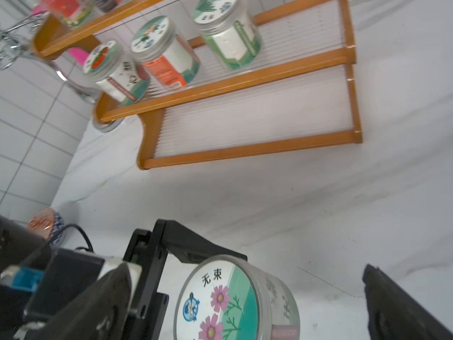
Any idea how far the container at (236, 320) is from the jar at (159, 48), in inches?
roughly 13.5 inches

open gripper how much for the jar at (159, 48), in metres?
Looks like 0.074 metres.

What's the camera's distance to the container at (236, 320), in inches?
Depth: 6.8 inches.

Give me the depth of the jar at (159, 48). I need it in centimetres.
About 36.8 centimetres from the camera.

